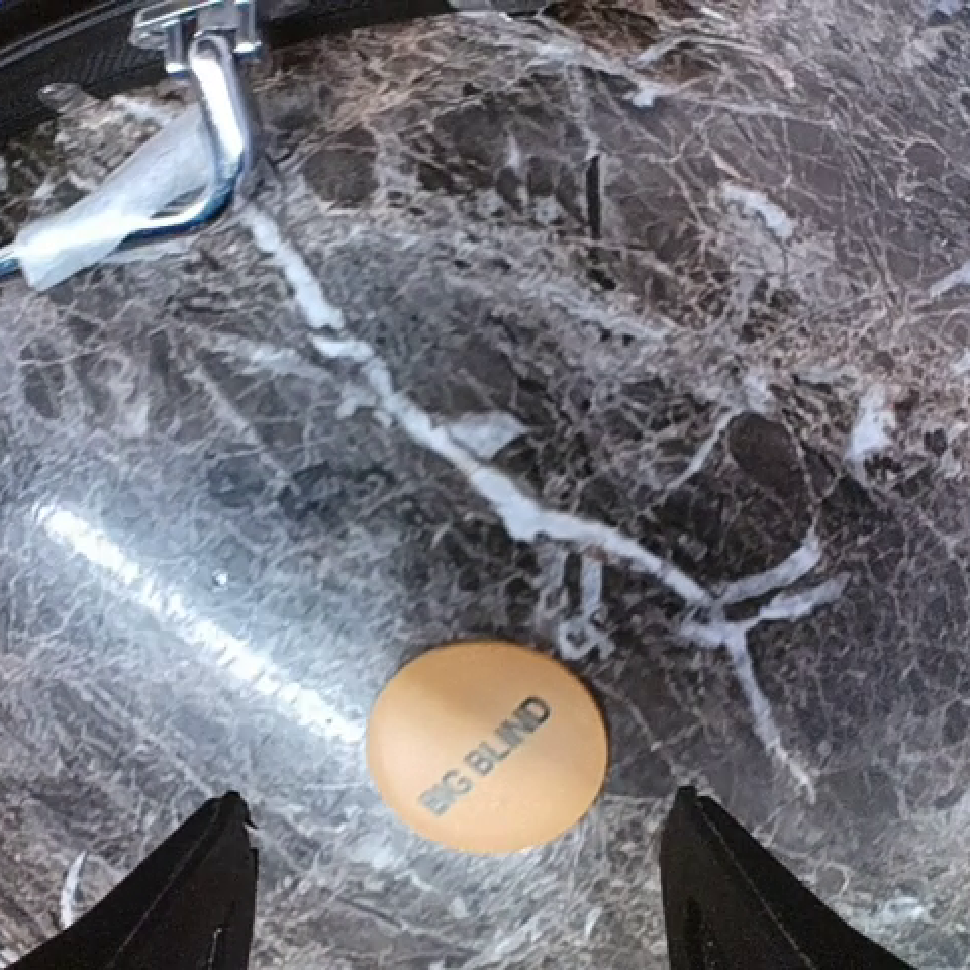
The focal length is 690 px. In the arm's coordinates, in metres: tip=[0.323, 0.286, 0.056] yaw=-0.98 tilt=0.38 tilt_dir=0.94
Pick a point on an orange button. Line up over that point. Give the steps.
Orange button: pixel (486, 736)
Spot straight below the gripper: (485, 732)
Gap right in the image: about 0.000 m
Gap up in the image: about 0.000 m
Image right, in the arm's axes = (cos(yaw), sin(yaw)) = (cos(-0.98), sin(-0.98)) = (0.557, -0.830)
Image up, in the arm's axes = (-sin(yaw), cos(yaw)) = (0.830, 0.557)
Move = gap right * image right + gap up * image up = 0.000 * (0.557, -0.830) + 0.000 * (0.830, 0.557) = (0.000, 0.000) m
Target = tip + move = (0.323, 0.286) + (0.000, 0.000) = (0.323, 0.286) m
Distance to move = sqrt(0.000^2 + 0.000^2) = 0.000 m
Lined up before the move (within 0.02 m)? 0.000 < 0.02, so yes
